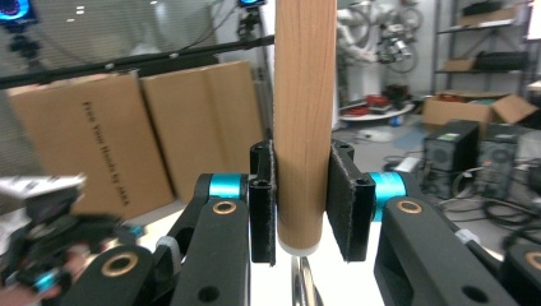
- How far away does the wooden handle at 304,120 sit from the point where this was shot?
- Approximately 0.08 meters.
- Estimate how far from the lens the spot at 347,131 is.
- Approximately 2.90 meters.
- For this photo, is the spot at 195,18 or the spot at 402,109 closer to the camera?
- The spot at 195,18.
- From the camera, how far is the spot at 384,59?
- Approximately 2.95 meters.
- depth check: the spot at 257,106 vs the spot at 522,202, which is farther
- The spot at 257,106.
